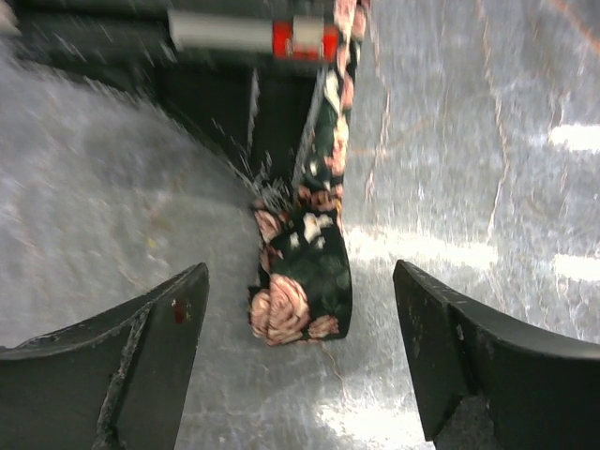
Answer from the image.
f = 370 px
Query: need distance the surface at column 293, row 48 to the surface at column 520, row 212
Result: 6.4 inches
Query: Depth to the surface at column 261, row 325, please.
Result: 5.9 inches
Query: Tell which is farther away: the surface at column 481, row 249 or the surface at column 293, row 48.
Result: the surface at column 481, row 249
